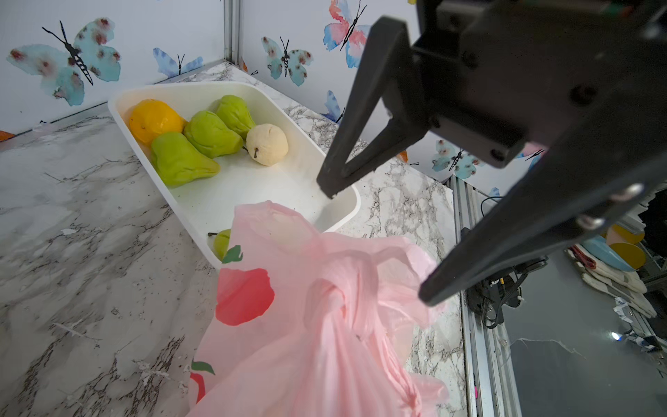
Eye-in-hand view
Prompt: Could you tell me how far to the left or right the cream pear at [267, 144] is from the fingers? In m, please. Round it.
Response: About 0.12 m left.

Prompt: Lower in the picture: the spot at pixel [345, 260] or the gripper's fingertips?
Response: The gripper's fingertips are lower in the picture.

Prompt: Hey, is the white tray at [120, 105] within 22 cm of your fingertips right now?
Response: no

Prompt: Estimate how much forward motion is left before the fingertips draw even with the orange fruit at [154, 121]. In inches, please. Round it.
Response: Roughly 12 in ahead of the tips.

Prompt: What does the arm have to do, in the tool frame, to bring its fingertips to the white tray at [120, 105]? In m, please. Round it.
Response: The gripper should go 0.31 m left, 0.07 m up and 0.30 m forward.

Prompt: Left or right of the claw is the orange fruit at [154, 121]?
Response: Easy: left.

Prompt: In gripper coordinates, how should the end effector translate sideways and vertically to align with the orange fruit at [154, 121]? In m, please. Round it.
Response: Shift 0.27 m left and 0.05 m up.

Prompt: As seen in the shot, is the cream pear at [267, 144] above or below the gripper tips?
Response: The cream pear at [267, 144] appears above the gripper tips in the shot.

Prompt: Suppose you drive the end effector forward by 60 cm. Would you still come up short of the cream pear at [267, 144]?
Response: no

